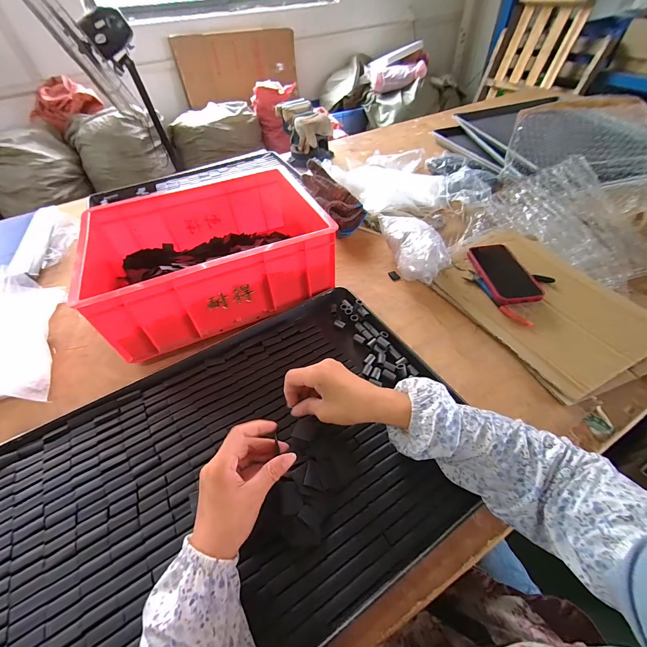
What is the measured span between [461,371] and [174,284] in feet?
1.52

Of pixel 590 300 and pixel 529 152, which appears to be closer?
pixel 590 300

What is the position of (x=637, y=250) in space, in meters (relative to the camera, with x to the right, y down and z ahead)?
(0.621, -0.144, 0.613)

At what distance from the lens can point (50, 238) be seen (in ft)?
2.45

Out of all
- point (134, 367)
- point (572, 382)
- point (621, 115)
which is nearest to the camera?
point (572, 382)

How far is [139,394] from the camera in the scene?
1.562ft

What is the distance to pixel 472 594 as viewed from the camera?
46.6 centimetres

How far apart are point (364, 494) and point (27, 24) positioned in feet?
9.38

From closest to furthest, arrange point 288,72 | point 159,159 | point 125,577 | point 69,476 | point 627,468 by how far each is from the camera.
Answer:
1. point 125,577
2. point 69,476
3. point 627,468
4. point 159,159
5. point 288,72

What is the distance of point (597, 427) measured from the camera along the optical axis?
1.453ft

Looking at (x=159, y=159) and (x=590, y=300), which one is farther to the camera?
(x=159, y=159)

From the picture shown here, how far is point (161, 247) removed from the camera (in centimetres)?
67.5

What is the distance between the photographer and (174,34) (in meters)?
2.05

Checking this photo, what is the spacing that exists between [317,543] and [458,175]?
0.93 meters

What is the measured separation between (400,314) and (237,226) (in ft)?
1.41

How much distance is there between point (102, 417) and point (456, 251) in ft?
2.35

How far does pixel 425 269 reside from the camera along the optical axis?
0.61 meters

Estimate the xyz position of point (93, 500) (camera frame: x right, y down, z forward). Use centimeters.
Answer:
(-27.9, 21.5, 37.7)

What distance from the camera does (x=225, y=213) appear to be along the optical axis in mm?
697

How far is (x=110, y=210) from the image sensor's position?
60.6cm

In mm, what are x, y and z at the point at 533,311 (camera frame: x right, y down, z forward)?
(374, -22, 551)

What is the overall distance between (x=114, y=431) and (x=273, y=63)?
8.831ft

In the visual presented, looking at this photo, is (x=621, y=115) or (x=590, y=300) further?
(x=621, y=115)
